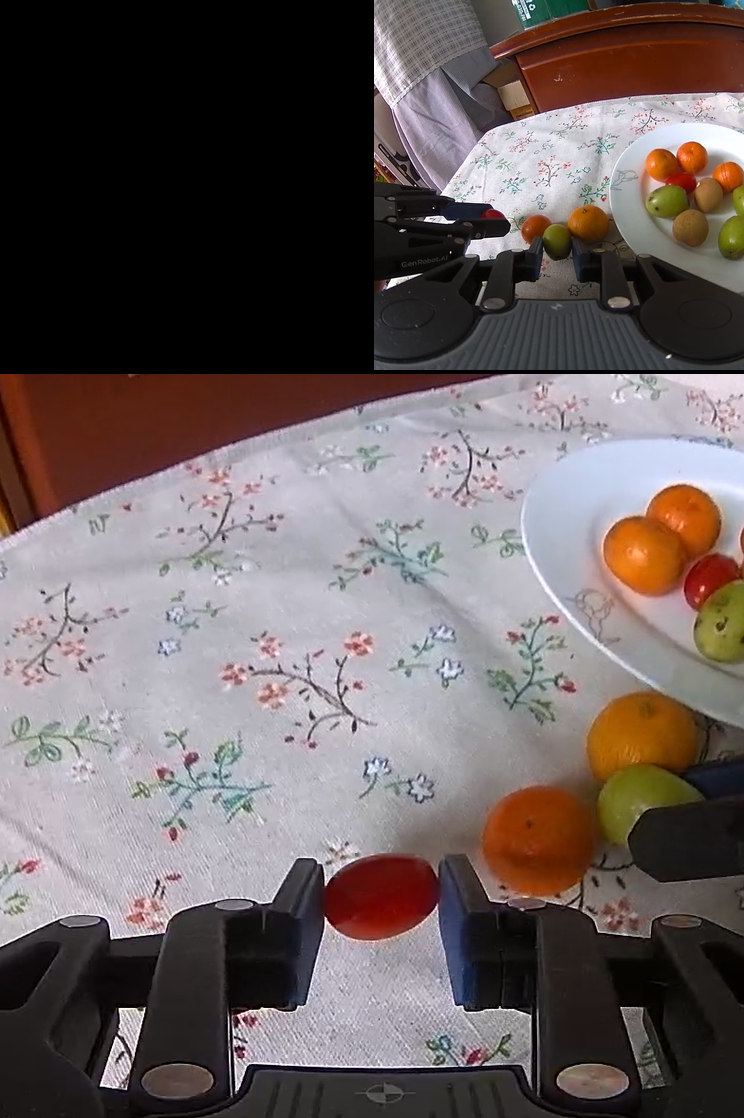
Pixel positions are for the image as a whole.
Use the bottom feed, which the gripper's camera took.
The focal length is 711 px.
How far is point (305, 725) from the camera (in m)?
0.231
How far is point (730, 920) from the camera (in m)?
0.178
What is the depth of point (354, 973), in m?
0.174
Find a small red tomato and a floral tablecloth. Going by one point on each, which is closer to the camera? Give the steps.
Small red tomato: at (383, 896), depth ≈ 14.8 cm
Floral tablecloth: at (215, 657), depth ≈ 25.4 cm
Compare the depths: 14.8 < 25.4
Closer to the camera: small red tomato
